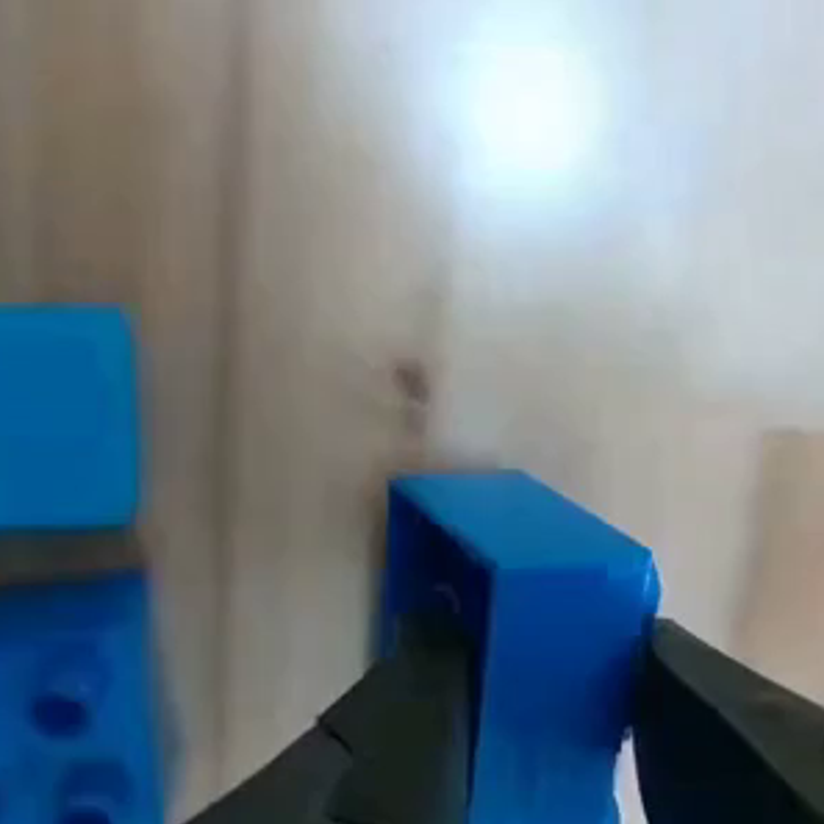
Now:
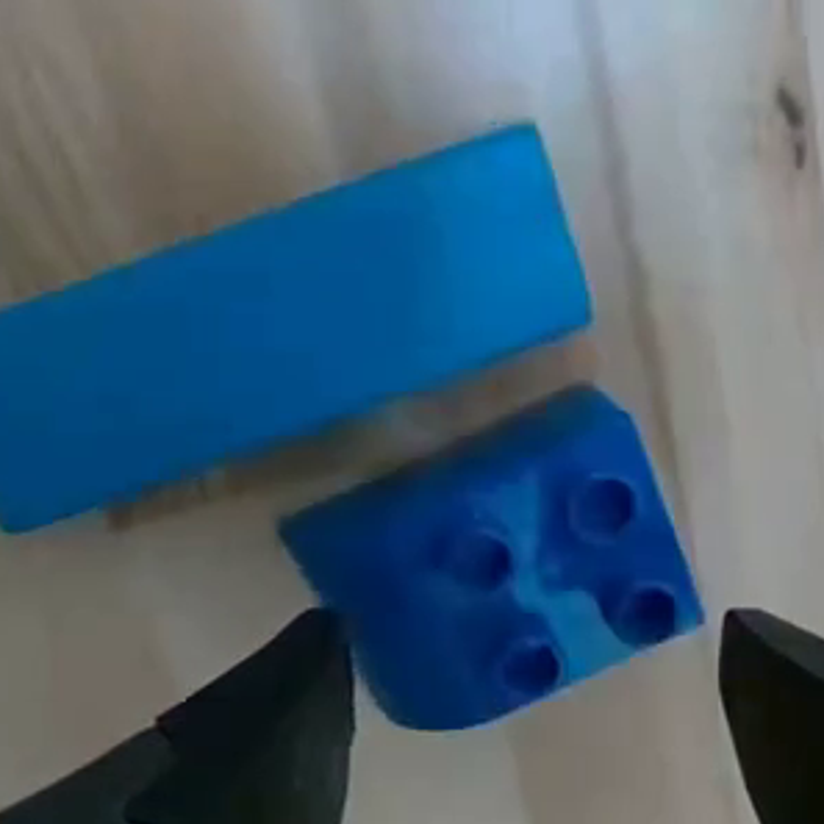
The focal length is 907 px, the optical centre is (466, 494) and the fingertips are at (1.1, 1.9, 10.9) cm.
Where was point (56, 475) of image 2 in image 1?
out of view
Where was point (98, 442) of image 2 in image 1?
out of view
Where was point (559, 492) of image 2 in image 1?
[41, 677]
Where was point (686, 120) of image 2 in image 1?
[306, 358]
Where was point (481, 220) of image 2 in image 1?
[40, 392]
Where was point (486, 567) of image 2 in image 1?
out of view
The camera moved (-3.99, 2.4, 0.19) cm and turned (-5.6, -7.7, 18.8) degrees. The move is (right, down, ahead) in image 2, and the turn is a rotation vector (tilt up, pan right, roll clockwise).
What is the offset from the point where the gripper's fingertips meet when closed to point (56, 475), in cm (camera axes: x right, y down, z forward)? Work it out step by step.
In image 1: out of view, so can't triangulate
Depth by eye: about 10.3 cm
Right of the camera = (x - centre x) * depth / focal length = (56 - 466) * 10.3 / 907 = -4.7 cm
Down from the camera = (y - centre y) * depth / focal length = (475 - 494) * 10.3 / 907 = -0.2 cm
From the fingertips = (right, down, depth) - fingertips = (-4.7, -0.2, 10.3) - (1.1, 1.9, 10.9) = (-5.8, -2.1, -0.6) cm
Between the fingers? no
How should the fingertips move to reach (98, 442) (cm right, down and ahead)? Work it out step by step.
In image 1: out of view, so can't triangulate
Depth by eye: about 10.3 cm
Right of the camera = (x - centre x) * depth / focal length = (98 - 466) * 10.3 / 907 = -4.2 cm
Down from the camera = (y - centre y) * depth / focal length = (442 - 494) * 10.3 / 907 = -0.6 cm
From the fingertips = (right, down, depth) - fingertips = (-4.2, -0.6, 10.3) - (1.1, 1.9, 10.9) = (-5.3, -2.5, -0.6) cm
Between the fingers? no
